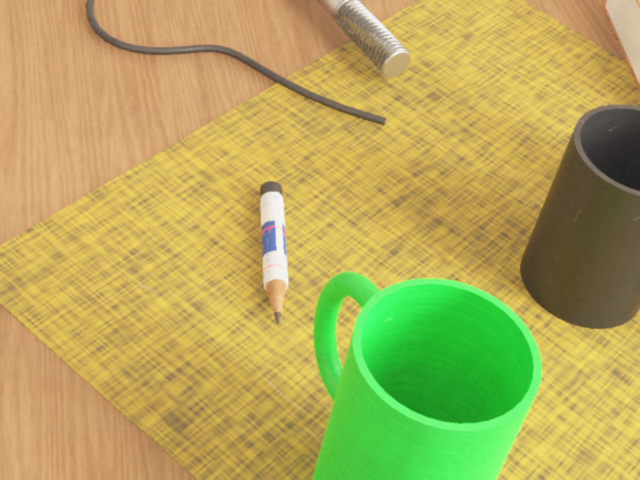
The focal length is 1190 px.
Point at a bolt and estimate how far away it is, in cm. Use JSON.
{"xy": [368, 35], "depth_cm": 69.8}
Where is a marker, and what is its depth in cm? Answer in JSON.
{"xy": [273, 245], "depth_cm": 58.4}
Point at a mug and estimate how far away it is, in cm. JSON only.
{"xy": [428, 372], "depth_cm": 48.9}
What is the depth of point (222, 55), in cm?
70.1
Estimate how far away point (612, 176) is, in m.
0.60
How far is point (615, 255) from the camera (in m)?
0.56
